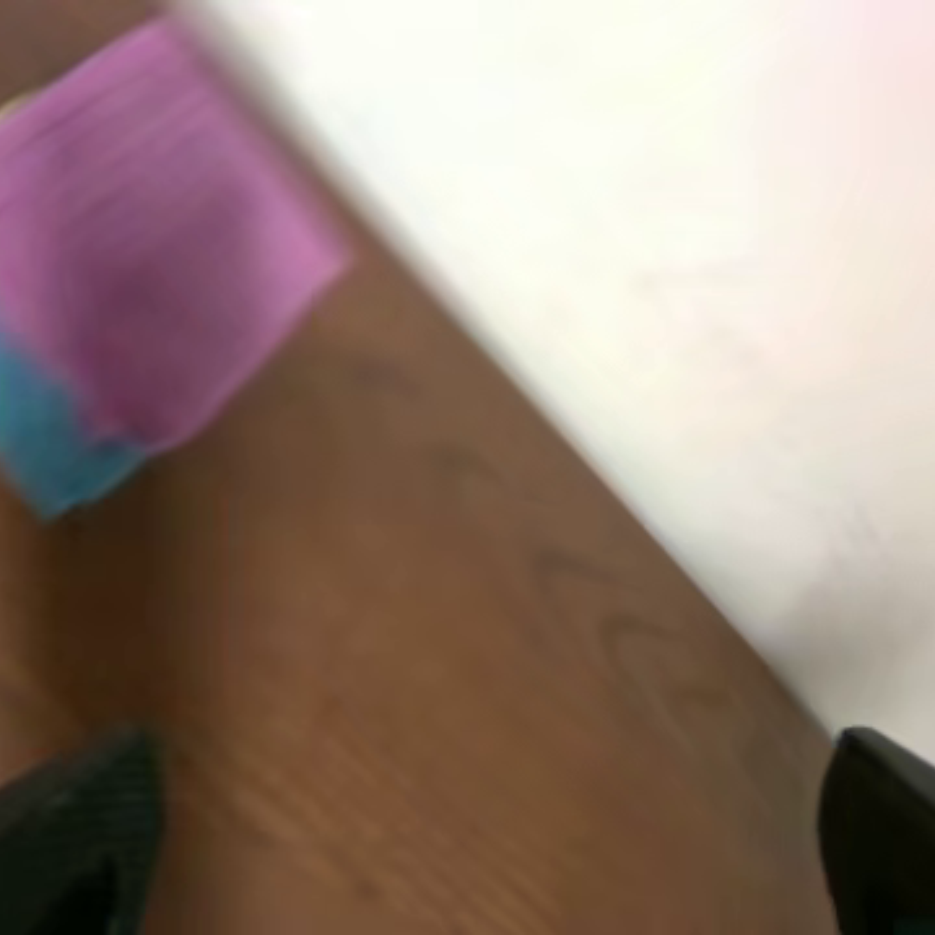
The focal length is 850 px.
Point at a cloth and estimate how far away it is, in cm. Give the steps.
Pixel: (151, 250)
Edge pixels: (27, 104), (240, 386)
Size in pixels = √((240 - 27)² + (386 - 104)²) = 353 px
Actual size ≈ 13.8 cm
Depth = focal length × actual size / size in pixels = 850 × 13.8 / 353 = 33.2 cm
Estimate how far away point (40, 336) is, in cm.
31.9
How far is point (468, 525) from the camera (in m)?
0.57
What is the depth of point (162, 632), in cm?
41.1
